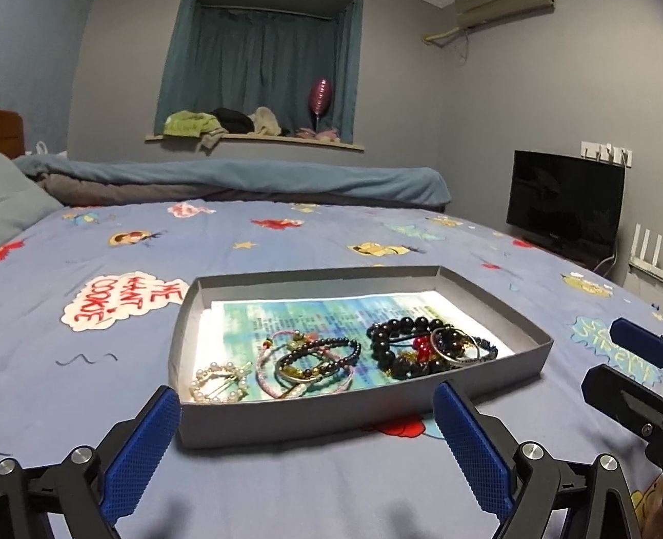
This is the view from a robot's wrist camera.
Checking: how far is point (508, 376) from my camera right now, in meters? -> Approx. 0.207 m.
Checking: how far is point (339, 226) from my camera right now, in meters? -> Approx. 0.765 m.
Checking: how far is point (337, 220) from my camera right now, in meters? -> Approx. 0.849 m.
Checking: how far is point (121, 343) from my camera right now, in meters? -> Approx. 0.221 m.
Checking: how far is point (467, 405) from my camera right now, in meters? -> Approx. 0.087 m.
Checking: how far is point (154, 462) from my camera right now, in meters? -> Approx. 0.072 m.
